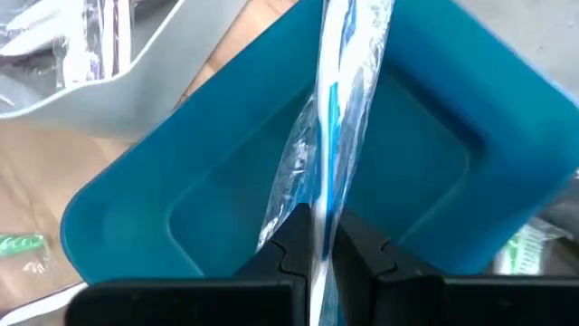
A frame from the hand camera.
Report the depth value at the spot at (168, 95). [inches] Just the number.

6.8

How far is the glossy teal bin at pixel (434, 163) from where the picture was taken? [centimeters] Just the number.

17.3

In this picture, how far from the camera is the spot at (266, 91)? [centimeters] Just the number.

15.8

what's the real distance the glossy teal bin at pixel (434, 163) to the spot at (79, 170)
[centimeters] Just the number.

21.9

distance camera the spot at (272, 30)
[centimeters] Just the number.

12.3

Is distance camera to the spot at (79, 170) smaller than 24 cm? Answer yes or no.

yes

